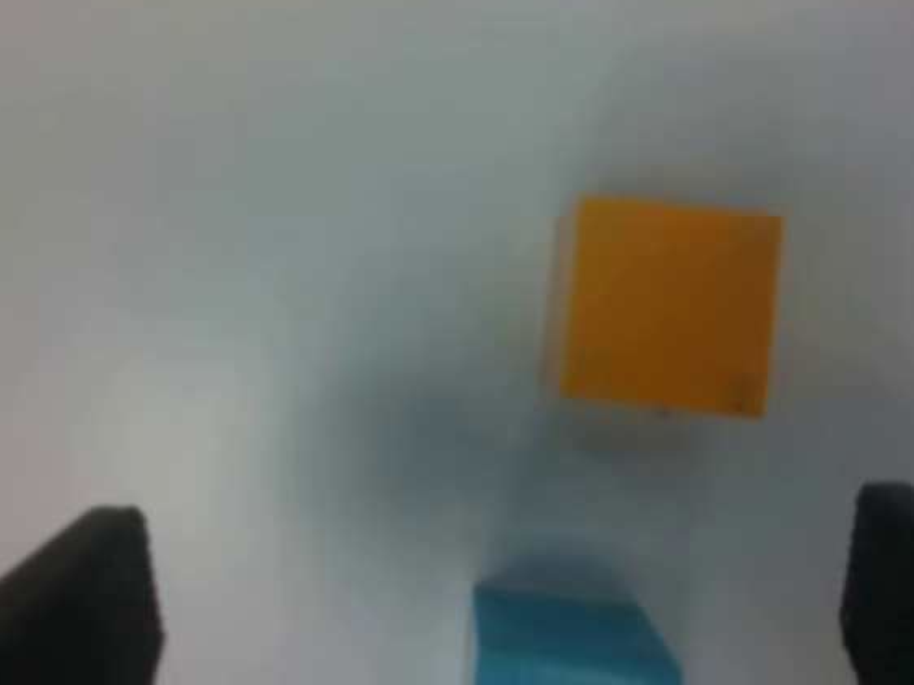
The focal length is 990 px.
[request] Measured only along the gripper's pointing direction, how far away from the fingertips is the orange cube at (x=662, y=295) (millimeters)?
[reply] 67 mm
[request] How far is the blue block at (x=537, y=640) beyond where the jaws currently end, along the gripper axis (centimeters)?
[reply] 5.3 cm
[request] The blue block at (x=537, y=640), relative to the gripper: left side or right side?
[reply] Right
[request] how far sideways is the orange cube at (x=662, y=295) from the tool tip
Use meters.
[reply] Right: 0.037 m
